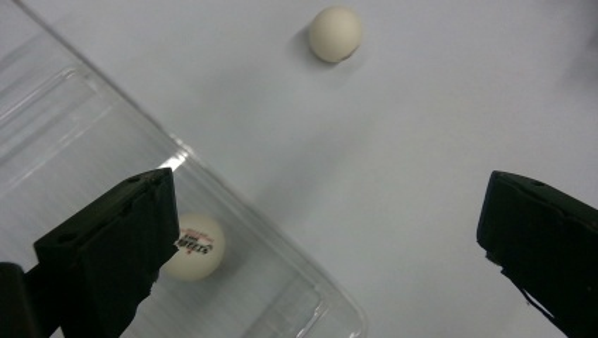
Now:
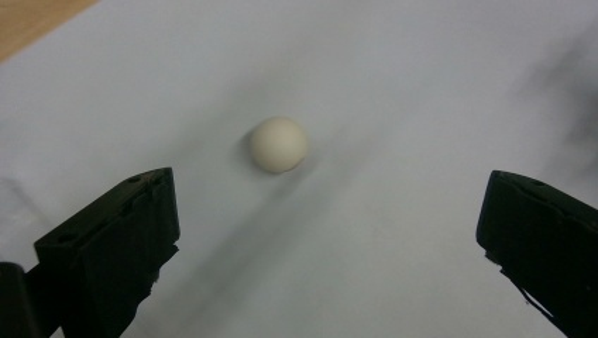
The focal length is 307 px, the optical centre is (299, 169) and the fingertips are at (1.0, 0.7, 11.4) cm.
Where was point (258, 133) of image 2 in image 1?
[317, 21]
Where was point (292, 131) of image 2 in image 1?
[350, 17]
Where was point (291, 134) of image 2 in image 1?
[349, 19]
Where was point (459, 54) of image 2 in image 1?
out of view
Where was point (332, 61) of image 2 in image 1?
out of view
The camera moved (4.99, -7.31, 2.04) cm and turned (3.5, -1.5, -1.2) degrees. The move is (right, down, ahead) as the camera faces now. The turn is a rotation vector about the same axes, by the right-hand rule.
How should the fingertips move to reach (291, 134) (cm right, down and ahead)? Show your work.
In image 1: (349, 19)
Lens distortion: small
Without the rotation = (349, 19) rotated by (-3.5, 1.5, 1.2) degrees = (359, 42)
Parallax in y = 42 - 134 = -92 px
Pixels from centre = 42 - 169 = -127 px
Depth = (focal length * move down - pixels from centre * move ahead) / parallax = (307 * (-7.31) - (-127) * 2.04) / (-92) = (-2244.17 - (-259.08)) / (-92) = -1985.09 / (-92) = 21.6 cm
Right of the camera = (x - centre x) * depth / focal length = (291 - 299) * 21.6 / 307 = -0.6 cm
Down from the camera = (y - centre y) * depth / focal length = (134 - 169) * 21.6 / 307 = -2.5 cm
From the fingertips = (right, down, depth) - fingertips = (-0.6, -2.5, 21.6) - (1.0, 0.7, 11.4) = (-1.6, -3.2, 10.2) cm
Between the fingers? no
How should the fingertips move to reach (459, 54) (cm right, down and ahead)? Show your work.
In image 1: out of view, so can't triangulate
Depth: about 28.1 cm
Right of the camera: about 14.8 cm
Down from the camera: about -10.7 cm
From the fingertips = (right, down, depth) - fingertips = (14.8, -10.7, 28.1) - (1.0, 0.7, 11.4) = (13.8, -11.4, 16.7) cm
Between the fingers? no
